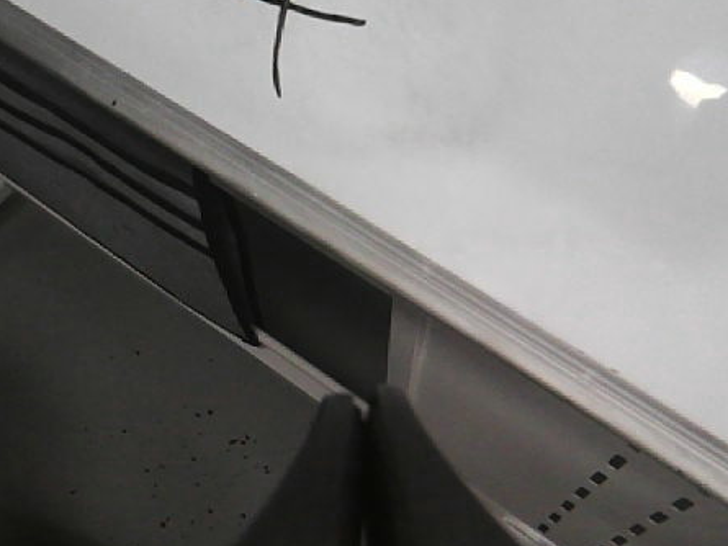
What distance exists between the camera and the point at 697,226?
10.75 inches

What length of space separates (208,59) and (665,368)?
0.222 meters

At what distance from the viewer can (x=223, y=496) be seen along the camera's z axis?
3.652 ft

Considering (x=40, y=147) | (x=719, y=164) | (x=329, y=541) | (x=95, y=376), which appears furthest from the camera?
(x=95, y=376)

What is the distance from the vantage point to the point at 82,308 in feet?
4.060

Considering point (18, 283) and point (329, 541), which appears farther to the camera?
point (18, 283)

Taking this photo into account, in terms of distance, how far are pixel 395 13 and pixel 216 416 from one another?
94.2 centimetres

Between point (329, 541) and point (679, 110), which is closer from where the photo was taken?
point (329, 541)

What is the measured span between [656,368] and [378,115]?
14.1 centimetres

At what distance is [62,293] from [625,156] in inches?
44.15

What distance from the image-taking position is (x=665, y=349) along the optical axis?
0.953 feet

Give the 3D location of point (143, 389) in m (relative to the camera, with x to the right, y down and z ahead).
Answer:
(-0.322, 0.170, 1.182)

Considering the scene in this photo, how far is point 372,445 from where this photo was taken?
97 millimetres

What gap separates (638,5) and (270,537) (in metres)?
0.237

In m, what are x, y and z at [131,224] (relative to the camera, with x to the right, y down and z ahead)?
(-0.187, -0.039, 0.647)

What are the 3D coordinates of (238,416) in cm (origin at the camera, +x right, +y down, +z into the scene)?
(-18.1, 20.5, 116.3)

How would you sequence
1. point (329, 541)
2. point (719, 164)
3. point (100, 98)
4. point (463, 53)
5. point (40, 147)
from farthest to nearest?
point (40, 147) → point (100, 98) → point (463, 53) → point (719, 164) → point (329, 541)

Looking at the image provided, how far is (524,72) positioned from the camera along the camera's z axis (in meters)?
0.284

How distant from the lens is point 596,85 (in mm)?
274

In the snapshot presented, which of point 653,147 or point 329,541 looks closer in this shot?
point 329,541

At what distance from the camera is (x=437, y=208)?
12.38 inches

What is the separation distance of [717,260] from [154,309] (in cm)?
106.1

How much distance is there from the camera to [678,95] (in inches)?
10.39
